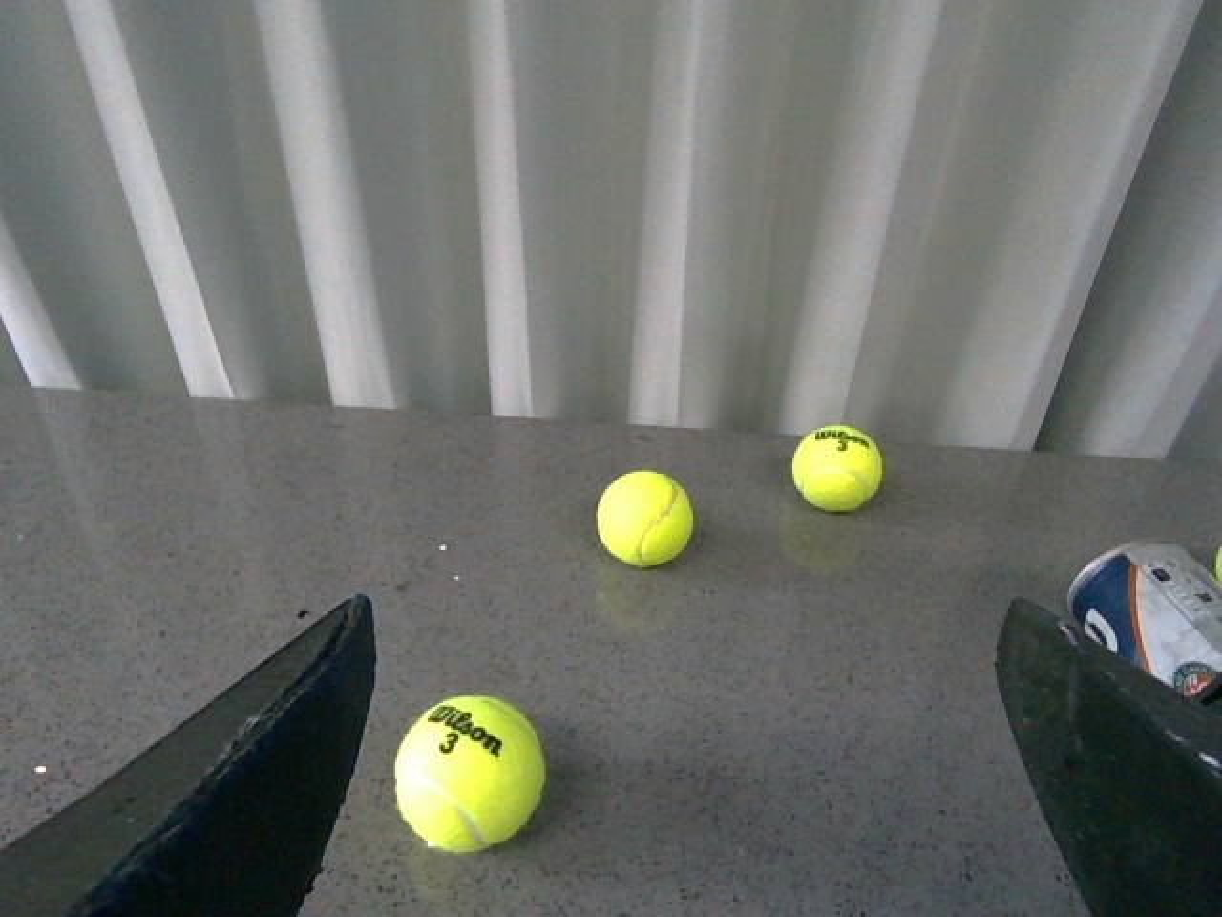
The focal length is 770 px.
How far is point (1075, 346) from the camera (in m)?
0.680
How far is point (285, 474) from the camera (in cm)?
61.9
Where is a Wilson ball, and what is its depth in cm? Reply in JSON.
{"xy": [468, 768], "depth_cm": 32.1}
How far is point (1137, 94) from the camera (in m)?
0.544
